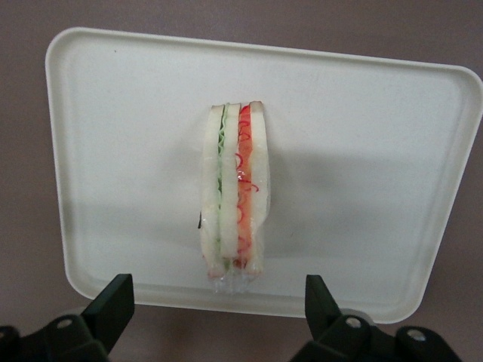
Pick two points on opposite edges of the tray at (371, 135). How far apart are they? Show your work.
Actual size ≈ 38.3 cm
Edge pixels: (55, 160), (453, 199)
Size in pixels = √((453 - 55)² + (199 - 160)²) = 400 px
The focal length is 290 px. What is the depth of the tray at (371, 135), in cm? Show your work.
Distance = focal length × actual size / size in pixels = 290 × 38.3 / 400 = 27.8 cm
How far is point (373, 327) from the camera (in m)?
0.105
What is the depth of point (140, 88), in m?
0.261
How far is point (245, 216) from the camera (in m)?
0.201
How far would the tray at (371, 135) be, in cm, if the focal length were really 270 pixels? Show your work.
Distance = focal length × actual size / size in pixels = 270 × 38.3 / 400 = 25.9 cm
